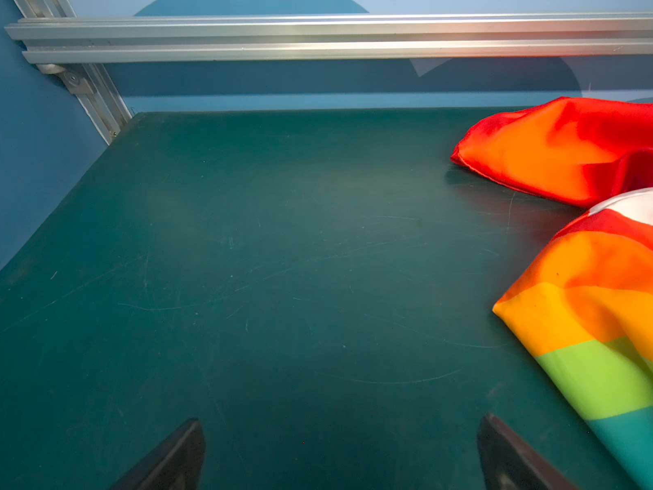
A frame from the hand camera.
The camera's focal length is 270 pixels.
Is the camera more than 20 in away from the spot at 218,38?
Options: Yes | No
No
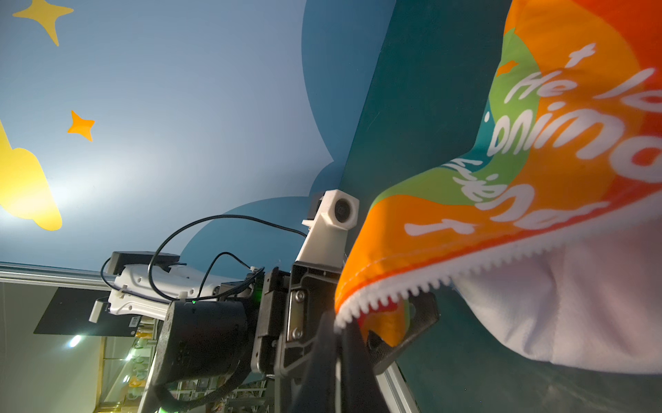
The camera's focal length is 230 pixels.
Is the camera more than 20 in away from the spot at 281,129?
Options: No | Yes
Yes
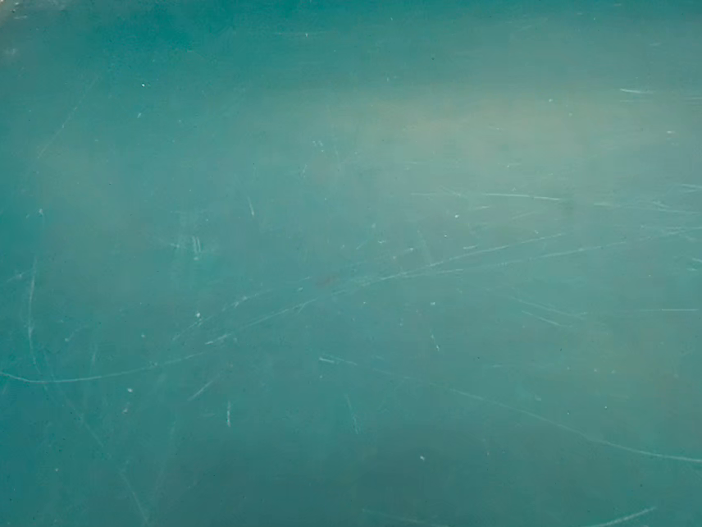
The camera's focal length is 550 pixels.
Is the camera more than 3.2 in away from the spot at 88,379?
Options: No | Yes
Yes
